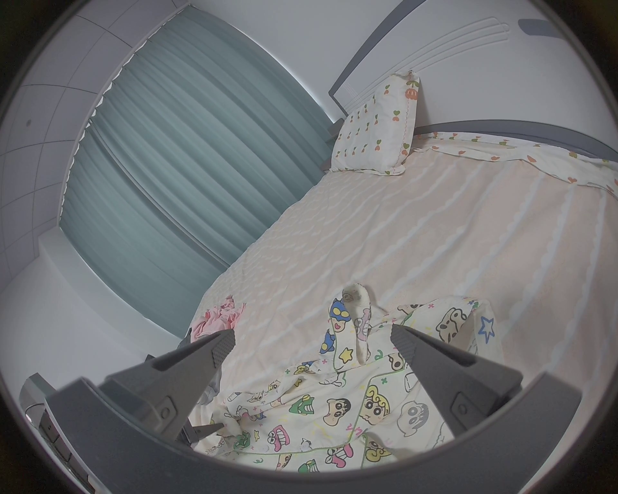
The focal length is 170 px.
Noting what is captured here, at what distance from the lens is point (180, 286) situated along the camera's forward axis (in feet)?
5.350

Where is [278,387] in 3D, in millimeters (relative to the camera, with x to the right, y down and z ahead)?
(-52, 243, 234)

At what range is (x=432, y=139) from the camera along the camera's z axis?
47.5cm

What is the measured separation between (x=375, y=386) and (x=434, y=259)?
0.204 meters

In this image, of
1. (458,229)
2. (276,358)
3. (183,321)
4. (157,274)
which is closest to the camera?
(458,229)

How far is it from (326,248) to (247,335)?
35.5 cm

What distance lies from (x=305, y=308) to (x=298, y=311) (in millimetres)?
23

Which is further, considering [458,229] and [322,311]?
[322,311]

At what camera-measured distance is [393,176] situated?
492 mm

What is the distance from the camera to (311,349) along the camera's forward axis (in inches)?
10.92

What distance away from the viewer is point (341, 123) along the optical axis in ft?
3.475

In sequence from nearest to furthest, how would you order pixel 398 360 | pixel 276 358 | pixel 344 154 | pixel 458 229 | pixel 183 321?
pixel 398 360 < pixel 458 229 < pixel 276 358 < pixel 344 154 < pixel 183 321

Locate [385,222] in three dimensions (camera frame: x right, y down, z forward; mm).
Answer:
(181, -60, 370)

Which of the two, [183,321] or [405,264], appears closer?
[405,264]

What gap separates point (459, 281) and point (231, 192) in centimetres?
157.9

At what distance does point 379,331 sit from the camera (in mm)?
205

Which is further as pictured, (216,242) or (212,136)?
(216,242)

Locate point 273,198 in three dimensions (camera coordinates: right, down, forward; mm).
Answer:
(-324, -441, 1467)

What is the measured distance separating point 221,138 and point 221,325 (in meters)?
1.423

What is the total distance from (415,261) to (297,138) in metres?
1.460

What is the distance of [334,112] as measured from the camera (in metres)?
1.071

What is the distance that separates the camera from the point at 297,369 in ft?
0.776

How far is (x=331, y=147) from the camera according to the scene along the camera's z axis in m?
1.402
